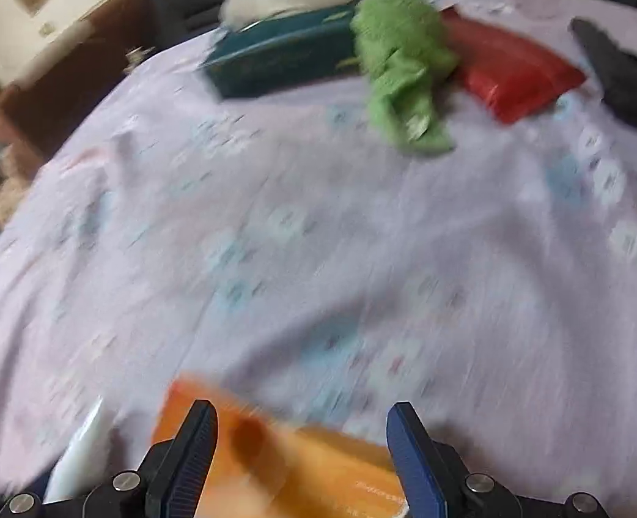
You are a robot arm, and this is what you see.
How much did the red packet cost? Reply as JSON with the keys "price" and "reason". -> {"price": null, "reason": "The photo doesn't show what the red packet cost, so I can't tell."}
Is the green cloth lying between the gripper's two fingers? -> No, the green cloth is at the far side of the surface, well away from the fingers.
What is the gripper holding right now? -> The gripper doesn't appear to be holding anything, as its fingers are open and apart.
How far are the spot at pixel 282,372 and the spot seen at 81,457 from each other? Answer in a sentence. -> The direct distance between the spot at pixel 282,372 and the spot seen at 81,457 works out to 0.113 m.
